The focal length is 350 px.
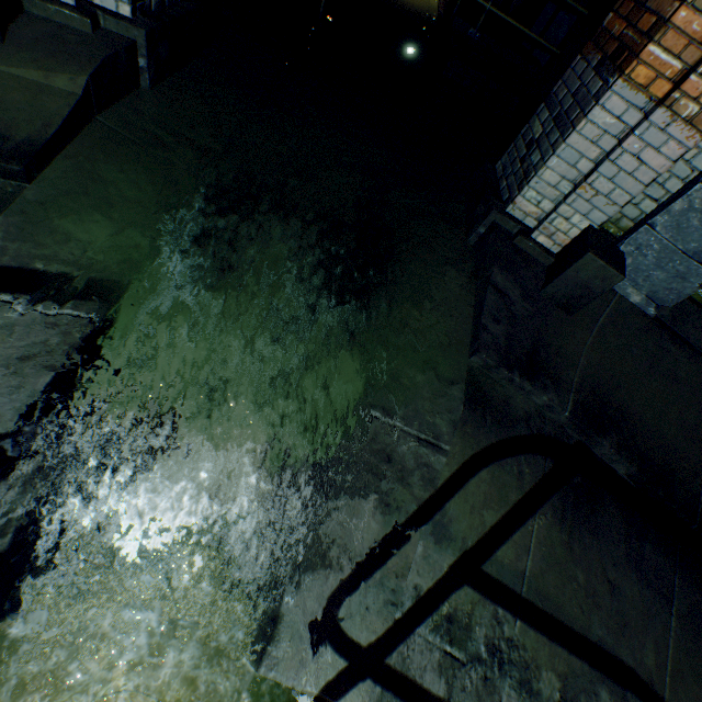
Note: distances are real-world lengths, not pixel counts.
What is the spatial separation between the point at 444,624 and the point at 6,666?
459 inches

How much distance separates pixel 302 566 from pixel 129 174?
2.59 metres

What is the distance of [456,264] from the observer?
3188 millimetres

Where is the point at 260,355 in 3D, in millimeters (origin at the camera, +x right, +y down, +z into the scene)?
(-558, 30, 2164)

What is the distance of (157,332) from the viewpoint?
2014 millimetres

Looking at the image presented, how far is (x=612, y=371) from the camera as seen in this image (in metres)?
2.84

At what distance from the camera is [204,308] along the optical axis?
7.18 ft

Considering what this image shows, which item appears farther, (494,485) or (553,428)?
(553,428)

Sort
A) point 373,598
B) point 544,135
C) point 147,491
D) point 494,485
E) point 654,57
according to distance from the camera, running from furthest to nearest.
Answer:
1. point 544,135
2. point 654,57
3. point 494,485
4. point 147,491
5. point 373,598

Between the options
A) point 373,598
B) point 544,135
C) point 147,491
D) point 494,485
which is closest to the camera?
point 373,598

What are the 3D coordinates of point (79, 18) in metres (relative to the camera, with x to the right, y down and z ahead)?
(-1.78, -2.18, 2.30)

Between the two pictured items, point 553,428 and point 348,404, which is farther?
point 553,428

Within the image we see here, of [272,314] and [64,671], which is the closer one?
[272,314]

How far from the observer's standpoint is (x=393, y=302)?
8.80ft

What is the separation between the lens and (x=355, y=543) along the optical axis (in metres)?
1.67

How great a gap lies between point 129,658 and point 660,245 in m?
13.2

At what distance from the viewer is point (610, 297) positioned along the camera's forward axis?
298 cm

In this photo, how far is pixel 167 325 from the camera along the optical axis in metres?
2.04

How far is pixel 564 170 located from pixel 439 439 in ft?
7.92

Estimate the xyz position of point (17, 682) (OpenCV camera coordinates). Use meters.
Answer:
(-7.46, 7.41, 7.84)

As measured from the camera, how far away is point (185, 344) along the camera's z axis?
6.70ft

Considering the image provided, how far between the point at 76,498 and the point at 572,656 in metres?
2.52

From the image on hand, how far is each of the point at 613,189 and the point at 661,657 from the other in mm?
2982
